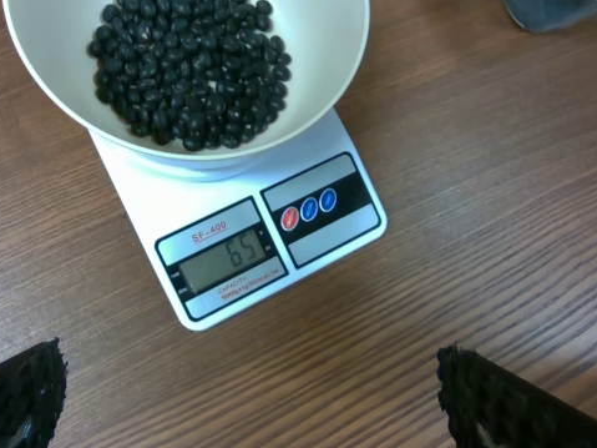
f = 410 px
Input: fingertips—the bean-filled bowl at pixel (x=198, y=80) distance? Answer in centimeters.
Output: Approximately 19.0 cm
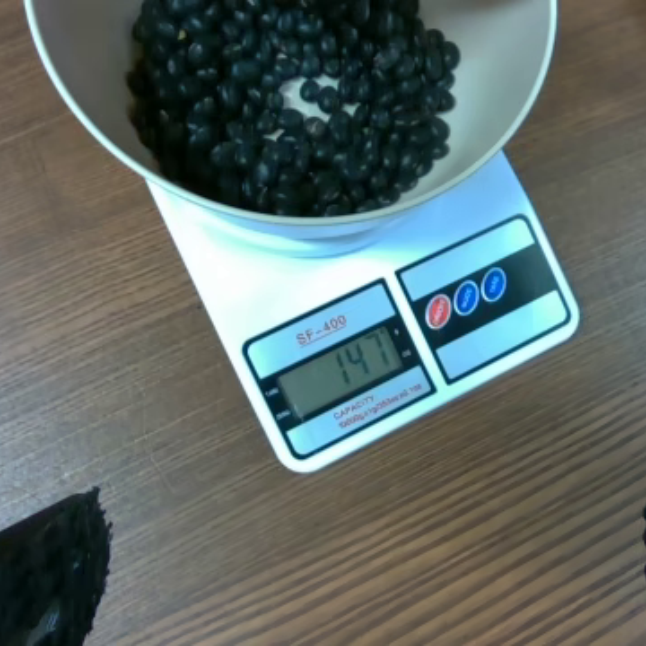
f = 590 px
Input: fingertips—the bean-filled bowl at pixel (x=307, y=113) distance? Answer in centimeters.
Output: Approximately 19.3 cm
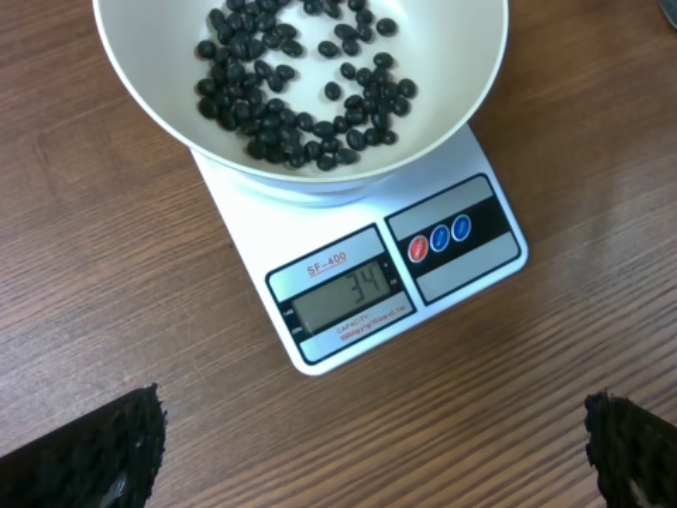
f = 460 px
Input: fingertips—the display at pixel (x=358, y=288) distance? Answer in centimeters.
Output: Approximately 16.0 cm
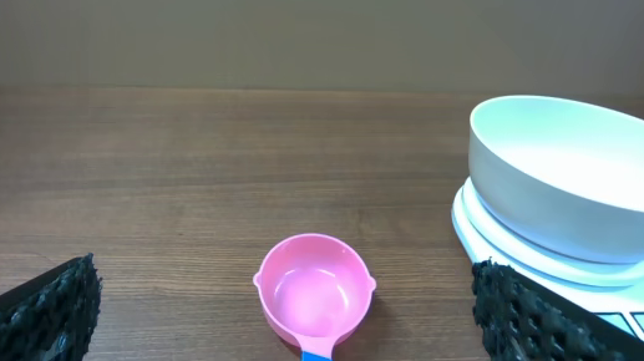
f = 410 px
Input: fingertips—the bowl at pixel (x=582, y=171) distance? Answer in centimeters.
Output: Approximately 37.2 cm
